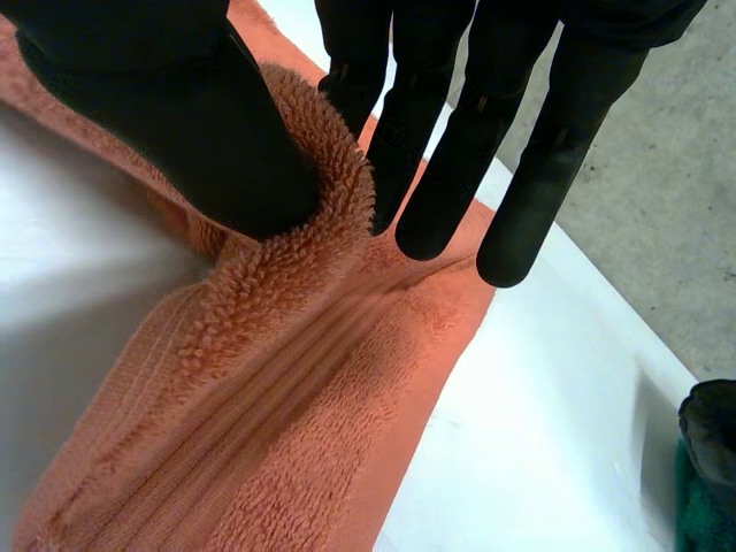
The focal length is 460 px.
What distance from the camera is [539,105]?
588mm

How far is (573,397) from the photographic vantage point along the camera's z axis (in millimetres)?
301

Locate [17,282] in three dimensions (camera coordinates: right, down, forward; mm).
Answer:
(-100, 3, 130)

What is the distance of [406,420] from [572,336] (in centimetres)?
24.0

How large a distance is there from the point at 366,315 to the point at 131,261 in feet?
0.336

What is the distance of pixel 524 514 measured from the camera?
0.201 m

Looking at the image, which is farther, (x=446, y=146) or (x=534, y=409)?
(x=534, y=409)

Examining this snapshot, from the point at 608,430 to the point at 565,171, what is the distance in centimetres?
25.7

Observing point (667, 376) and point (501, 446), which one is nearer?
point (501, 446)

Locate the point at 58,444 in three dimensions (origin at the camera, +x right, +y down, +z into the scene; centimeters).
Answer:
(-7.8, 4.4, 11.5)

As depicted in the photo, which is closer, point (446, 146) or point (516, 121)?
point (446, 146)

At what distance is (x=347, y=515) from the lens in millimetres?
142

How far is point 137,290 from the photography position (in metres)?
0.151

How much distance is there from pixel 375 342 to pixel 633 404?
0.276 meters

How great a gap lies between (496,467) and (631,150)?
492 mm

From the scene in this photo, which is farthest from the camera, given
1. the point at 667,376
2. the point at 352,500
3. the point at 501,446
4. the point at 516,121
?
the point at 516,121

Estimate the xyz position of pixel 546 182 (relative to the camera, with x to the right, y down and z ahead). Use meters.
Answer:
(0.047, -0.023, 0.117)

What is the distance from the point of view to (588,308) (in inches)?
17.81

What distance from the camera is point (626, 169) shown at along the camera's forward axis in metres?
0.555

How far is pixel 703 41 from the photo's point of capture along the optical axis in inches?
19.27

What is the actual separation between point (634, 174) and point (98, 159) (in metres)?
0.581

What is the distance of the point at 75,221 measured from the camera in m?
0.152

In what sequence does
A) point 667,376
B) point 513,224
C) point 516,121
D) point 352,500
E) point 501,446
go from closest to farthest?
point 513,224 < point 352,500 < point 501,446 < point 667,376 < point 516,121
